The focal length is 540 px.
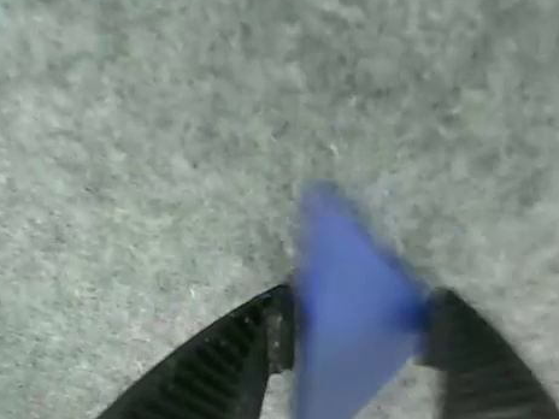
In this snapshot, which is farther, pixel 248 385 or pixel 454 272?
pixel 454 272

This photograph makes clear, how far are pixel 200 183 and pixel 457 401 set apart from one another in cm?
6.9

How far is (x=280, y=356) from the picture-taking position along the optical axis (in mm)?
117

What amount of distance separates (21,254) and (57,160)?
0.029 m

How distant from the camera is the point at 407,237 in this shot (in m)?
0.120

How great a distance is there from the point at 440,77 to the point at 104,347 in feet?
0.357

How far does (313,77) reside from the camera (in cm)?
10.7

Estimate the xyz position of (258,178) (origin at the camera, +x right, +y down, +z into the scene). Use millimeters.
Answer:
(-5, -7, 119)

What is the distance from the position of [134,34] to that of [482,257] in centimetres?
8.7

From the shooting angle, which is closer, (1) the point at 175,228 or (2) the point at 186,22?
(2) the point at 186,22

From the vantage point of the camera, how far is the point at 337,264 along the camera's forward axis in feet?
0.393

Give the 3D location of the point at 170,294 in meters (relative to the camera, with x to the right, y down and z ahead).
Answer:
(-0.027, 0.021, 0.137)

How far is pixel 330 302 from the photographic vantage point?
121 mm

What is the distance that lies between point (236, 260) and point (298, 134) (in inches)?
1.39

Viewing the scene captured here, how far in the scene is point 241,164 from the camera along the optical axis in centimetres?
11.8

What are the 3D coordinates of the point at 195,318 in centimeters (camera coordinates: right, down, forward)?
(-2.1, 2.8, 14.0)

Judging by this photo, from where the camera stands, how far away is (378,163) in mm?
113

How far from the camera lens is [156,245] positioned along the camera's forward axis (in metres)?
0.131

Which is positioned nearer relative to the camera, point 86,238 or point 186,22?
point 186,22

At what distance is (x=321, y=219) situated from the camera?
12.0cm

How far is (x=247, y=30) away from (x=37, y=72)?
4.4 centimetres
